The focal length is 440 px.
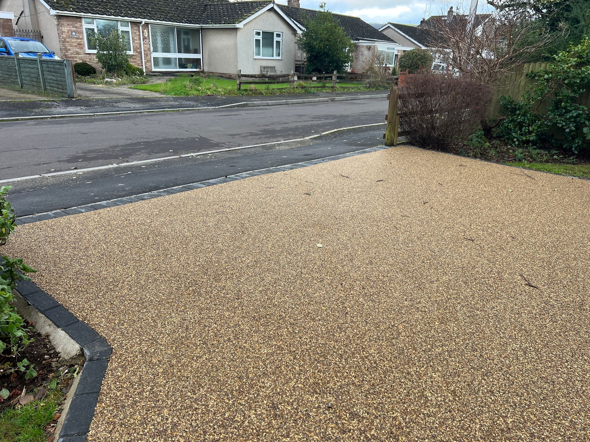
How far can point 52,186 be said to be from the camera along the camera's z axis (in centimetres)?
673

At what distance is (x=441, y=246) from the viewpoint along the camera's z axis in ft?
15.1

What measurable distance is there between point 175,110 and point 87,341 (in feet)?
47.1

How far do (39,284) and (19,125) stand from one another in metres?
10.3

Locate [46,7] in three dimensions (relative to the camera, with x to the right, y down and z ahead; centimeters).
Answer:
(-1291, -1110, 2297)

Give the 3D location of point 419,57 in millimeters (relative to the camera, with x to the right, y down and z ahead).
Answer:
(9192, -12070, 32562)

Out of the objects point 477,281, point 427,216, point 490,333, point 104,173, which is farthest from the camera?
point 104,173

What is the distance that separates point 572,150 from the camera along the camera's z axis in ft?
28.9

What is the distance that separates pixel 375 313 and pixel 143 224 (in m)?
2.95

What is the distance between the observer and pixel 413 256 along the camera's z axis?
4.34 metres

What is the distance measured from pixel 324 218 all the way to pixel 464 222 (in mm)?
1701

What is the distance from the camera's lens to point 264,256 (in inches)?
168

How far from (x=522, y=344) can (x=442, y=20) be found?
958 cm

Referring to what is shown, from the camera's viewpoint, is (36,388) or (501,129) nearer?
(36,388)

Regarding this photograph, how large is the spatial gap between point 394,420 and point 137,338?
5.65 ft

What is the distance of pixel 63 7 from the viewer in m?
22.5

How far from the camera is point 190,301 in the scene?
3.43 metres

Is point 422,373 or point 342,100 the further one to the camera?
point 342,100

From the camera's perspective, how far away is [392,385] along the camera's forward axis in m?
2.61

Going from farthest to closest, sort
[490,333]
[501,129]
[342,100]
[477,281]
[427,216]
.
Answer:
[342,100] > [501,129] > [427,216] > [477,281] > [490,333]

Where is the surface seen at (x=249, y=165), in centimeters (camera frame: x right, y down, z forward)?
(-83, -102, 816)

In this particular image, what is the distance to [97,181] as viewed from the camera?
7059 mm

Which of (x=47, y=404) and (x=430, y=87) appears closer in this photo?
(x=47, y=404)
